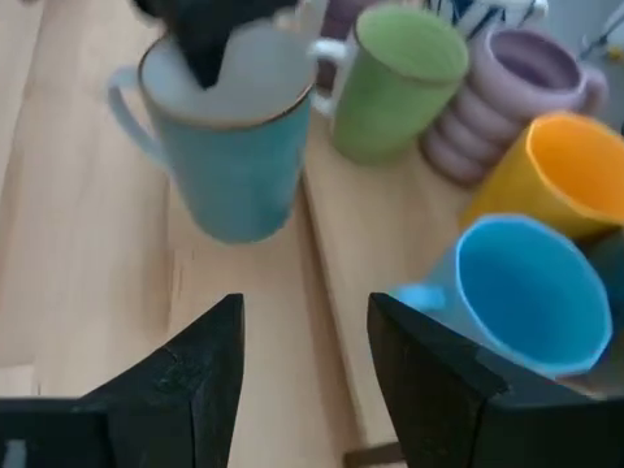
1. farther from camera: the blue mug near (x=528, y=293) than the wooden rack near (x=359, y=247)? Yes or no?
No.
2. Measured from the camera, is the pale blue-green mug near (x=229, y=143) farther than the green mug near (x=398, y=85)? Yes or no?
No.
3. How long would a straight line from the blue mug near (x=528, y=293) to the green mug near (x=398, y=85) be? Give it in millimetres.
158 millimetres.
